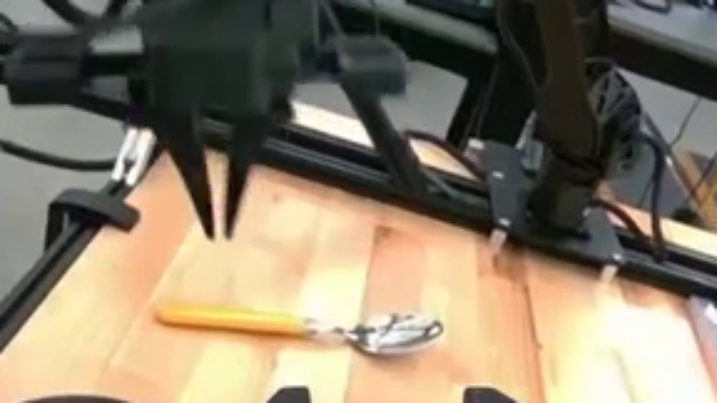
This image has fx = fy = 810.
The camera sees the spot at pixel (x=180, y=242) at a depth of 596 mm.
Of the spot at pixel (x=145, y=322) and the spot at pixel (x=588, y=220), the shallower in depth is the spot at pixel (x=145, y=322).
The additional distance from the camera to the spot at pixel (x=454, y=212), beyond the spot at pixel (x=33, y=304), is 271 mm.
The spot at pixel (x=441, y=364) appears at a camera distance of 556 mm.
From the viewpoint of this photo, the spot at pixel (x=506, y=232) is 738 mm away.
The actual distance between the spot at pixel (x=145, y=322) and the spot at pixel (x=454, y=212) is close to 344 mm.
